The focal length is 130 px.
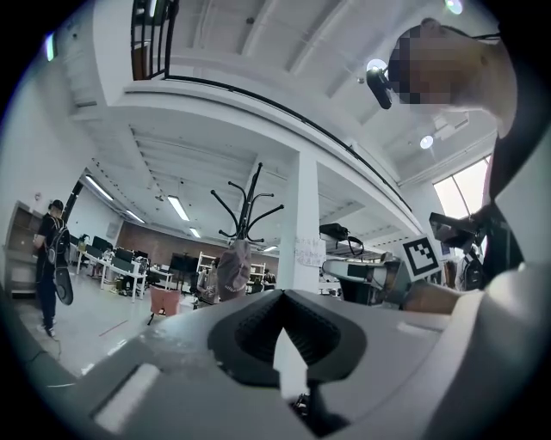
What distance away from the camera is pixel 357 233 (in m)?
3.557

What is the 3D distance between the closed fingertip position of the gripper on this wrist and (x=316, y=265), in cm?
83.2

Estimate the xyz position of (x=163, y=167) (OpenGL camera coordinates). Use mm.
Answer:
(-1969, 941, -1708)

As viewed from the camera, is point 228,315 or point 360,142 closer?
point 228,315

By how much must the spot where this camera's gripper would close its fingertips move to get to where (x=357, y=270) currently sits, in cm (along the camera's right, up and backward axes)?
(12.5, -2.8, -7.9)

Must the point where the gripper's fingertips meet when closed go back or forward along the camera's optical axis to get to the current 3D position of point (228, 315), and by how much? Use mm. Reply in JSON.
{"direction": "back", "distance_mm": 49}

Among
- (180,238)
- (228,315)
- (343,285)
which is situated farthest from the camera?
(180,238)

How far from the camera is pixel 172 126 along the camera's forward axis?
901mm

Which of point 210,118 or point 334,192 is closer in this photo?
point 210,118

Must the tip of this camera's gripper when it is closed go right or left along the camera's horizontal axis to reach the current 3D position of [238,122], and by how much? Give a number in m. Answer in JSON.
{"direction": "left", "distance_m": 0.361}

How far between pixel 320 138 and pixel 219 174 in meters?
1.566

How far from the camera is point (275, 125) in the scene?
46.63 inches

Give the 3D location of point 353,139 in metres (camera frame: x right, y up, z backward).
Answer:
(2.217, 2.417, -3.125)

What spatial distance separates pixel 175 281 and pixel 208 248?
1.772 metres

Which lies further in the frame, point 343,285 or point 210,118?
point 210,118

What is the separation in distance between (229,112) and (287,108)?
1.265 m

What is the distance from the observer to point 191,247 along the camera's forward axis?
4296 mm

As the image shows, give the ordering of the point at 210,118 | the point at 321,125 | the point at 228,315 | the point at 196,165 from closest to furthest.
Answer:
the point at 228,315 < the point at 210,118 < the point at 196,165 < the point at 321,125

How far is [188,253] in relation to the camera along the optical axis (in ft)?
13.736

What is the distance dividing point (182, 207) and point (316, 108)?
3790 millimetres

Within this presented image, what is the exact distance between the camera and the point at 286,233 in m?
1.007

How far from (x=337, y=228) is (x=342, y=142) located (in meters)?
2.051

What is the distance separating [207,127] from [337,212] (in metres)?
2.519

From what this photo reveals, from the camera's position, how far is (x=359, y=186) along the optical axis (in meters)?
1.520

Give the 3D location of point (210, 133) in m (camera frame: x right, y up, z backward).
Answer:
(-0.646, 0.849, -1.026)

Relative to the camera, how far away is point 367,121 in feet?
8.710

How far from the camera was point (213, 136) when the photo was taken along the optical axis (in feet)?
3.454
